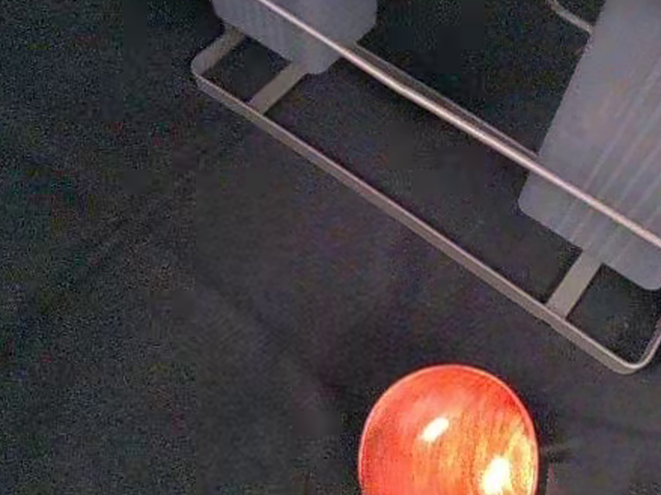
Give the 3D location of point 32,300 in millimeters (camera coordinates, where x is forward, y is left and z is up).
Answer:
(253, 121, -22)

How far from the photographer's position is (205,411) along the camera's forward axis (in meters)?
0.230

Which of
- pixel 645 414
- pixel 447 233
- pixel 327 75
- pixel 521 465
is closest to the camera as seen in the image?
pixel 521 465

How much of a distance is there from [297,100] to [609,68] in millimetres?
172

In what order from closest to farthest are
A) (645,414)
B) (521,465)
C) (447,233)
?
1. (521,465)
2. (645,414)
3. (447,233)

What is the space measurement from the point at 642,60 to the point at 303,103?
179 millimetres

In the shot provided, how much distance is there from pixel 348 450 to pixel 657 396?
124 mm

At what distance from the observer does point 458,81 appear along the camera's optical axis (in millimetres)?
295

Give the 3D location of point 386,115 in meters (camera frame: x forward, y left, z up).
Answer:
(0.286, -0.027, 0.064)

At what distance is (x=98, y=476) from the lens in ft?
0.728

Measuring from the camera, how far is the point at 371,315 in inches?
9.57

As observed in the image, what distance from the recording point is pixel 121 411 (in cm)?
23.1

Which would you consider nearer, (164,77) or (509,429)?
(509,429)

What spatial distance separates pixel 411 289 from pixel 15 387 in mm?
159

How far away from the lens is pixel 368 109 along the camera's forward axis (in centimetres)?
28.8

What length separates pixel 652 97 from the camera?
0.141 metres

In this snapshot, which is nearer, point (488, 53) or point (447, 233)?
point (447, 233)

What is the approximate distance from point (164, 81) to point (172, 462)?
178 mm

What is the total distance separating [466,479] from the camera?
194 mm

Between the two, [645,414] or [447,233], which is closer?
[645,414]

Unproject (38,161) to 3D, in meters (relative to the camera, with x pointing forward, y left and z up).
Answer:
(0.282, 0.131, 0.039)

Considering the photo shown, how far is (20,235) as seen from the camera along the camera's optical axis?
26.6cm

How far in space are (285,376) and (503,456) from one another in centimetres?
8.8
